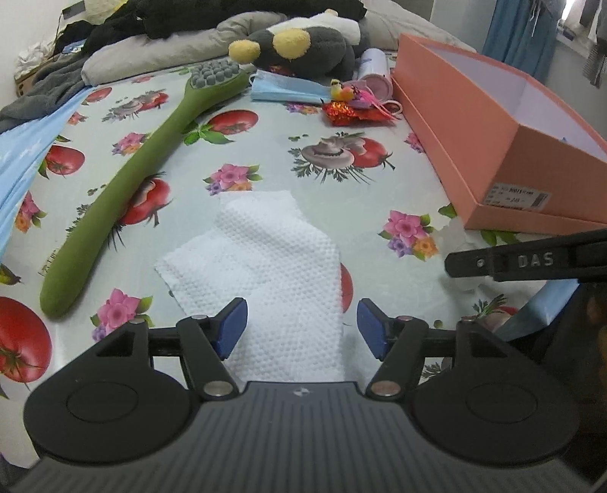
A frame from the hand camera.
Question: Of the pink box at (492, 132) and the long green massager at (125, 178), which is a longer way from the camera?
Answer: long green massager

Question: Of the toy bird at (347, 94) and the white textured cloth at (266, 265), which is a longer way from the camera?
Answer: toy bird

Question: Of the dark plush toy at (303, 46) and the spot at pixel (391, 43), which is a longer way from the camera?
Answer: spot at pixel (391, 43)

